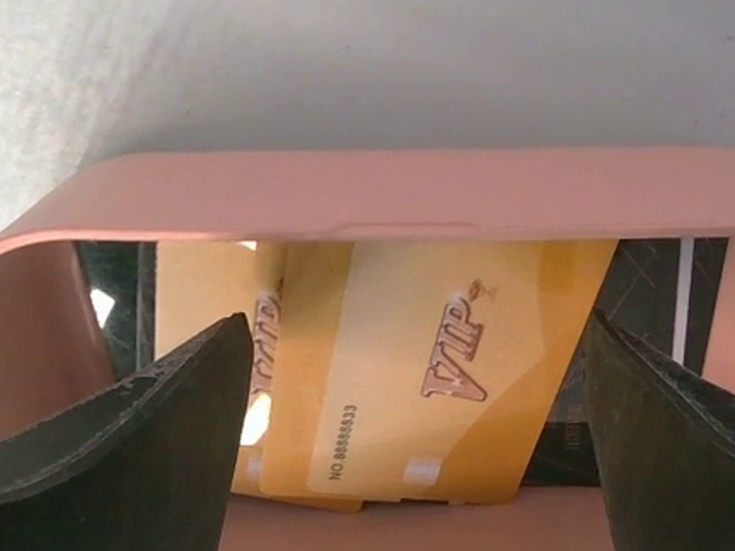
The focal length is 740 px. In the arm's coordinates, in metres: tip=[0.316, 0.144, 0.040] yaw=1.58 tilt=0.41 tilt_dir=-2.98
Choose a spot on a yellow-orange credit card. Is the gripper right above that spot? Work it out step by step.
Yellow-orange credit card: at (428, 326)
Where the gripper would land: (417, 310)
Gap right in the image ≈ 0.002 m
Gap up in the image ≈ -0.004 m
Image right, in the arm's axes = (cos(yaw), sin(yaw)) = (cos(1.58), sin(1.58)) = (-0.009, 1.000)
Image up, in the arm's axes = (-sin(yaw), cos(yaw)) = (-1.000, -0.009)
Move = gap right * image right + gap up * image up = 0.002 * (-0.009, 1.000) + (-0.004) * (-1.000, -0.009) = (0.004, 0.002) m
Goal = tip + move = (0.316, 0.144) + (0.004, 0.002) = (0.320, 0.146) m
Distance to move = sqrt(0.004^2 + 0.002^2) = 0.004 m
Lined up (within 0.02 m)? 0.004 < 0.02, so yes
